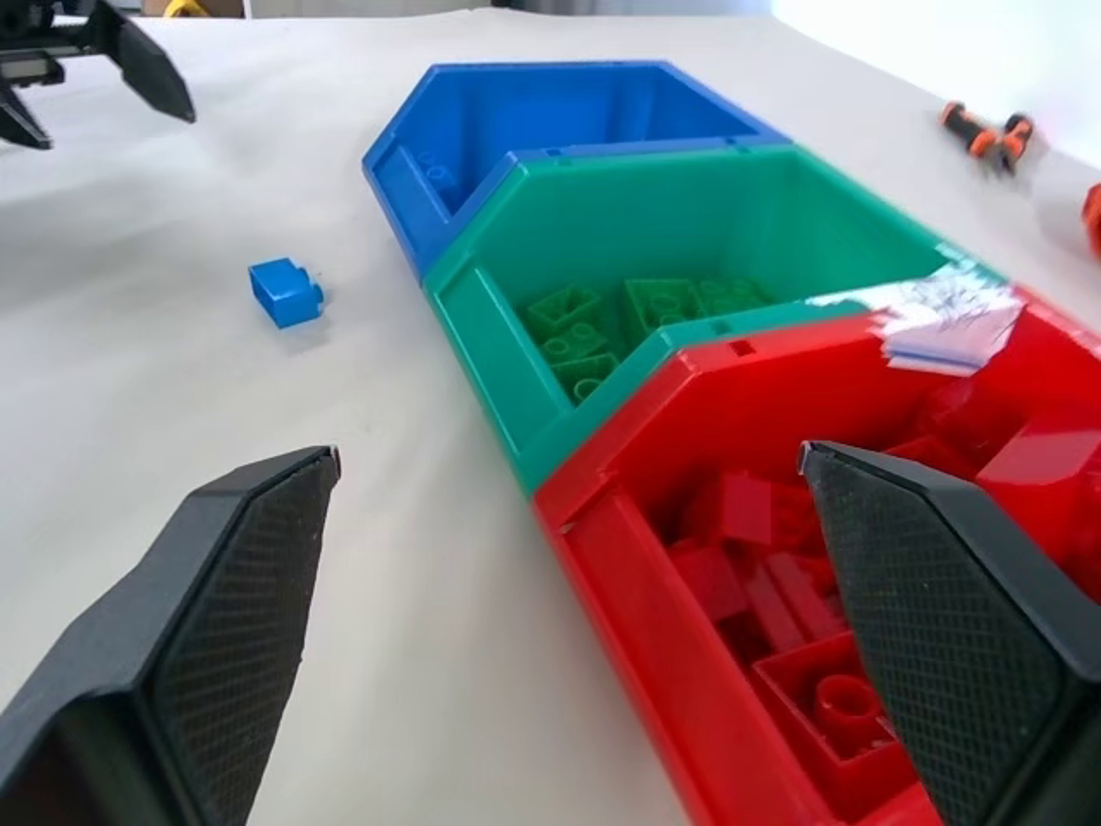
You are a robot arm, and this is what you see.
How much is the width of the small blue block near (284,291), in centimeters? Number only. 2.5
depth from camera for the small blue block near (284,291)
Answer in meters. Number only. 0.298
